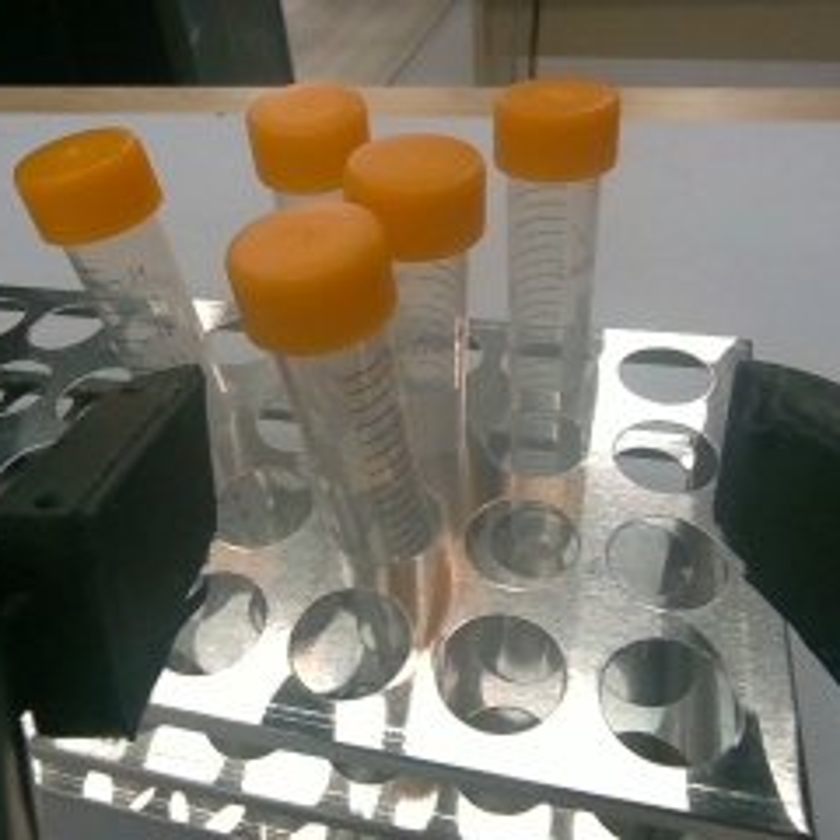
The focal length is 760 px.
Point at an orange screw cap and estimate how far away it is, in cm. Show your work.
Pixel: (306, 253)
Edges: (234, 299), (390, 260)
Size in pixels = √((390 - 234)² + (299 - 260)²) = 161 px
Physical size ≈ 2.0 cm
Depth = focal length · physical size / size in pixels = 760 · 2.0 / 161 = 9.4 cm
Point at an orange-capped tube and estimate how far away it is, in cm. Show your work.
Pixel: (306, 117)
Edges: (254, 150), (368, 134)
Size in pixels = √((368 - 254)² + (150 - 134)²) = 115 px
Physical size ≈ 1.9 cm
Depth = focal length · physical size / size in pixels = 760 · 1.9 / 115 = 12.6 cm
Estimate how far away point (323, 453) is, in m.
0.11
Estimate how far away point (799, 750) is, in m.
0.10
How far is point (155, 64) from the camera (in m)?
1.50
